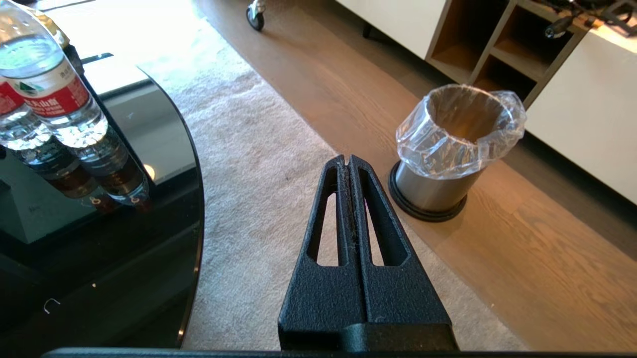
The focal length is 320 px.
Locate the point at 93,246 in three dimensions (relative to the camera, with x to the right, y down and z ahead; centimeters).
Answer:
(-25.5, 7.1, 36.5)

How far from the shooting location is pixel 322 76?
4.077ft

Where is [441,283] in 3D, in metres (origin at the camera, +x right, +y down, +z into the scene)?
(0.306, 0.244, 0.798)

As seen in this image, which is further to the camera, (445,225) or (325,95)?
(325,95)

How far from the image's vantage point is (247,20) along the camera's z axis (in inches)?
56.39

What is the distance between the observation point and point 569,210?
0.943m

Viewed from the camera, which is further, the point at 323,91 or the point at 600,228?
the point at 323,91

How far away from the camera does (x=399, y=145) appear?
0.725m

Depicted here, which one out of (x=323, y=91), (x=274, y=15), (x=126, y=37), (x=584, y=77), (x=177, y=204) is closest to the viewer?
(x=177, y=204)

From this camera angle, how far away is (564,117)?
86.5 centimetres

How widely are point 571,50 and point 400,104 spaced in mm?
511

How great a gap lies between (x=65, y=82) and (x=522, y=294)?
98.8cm

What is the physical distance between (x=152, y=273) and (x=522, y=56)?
1.048 metres

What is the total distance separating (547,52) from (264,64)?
93.4cm

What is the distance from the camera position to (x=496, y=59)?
1004mm

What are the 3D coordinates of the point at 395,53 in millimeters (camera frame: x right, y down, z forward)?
(326, -551, 1358)

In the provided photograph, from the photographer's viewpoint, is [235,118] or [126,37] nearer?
[235,118]

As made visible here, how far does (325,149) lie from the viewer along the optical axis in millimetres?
1032

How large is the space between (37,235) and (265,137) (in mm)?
724

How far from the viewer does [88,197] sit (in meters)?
0.403

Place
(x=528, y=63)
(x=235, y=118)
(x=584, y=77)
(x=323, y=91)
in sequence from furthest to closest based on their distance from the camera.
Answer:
1. (x=323, y=91)
2. (x=235, y=118)
3. (x=528, y=63)
4. (x=584, y=77)

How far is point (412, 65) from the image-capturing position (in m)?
1.315

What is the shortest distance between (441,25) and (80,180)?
1064 millimetres
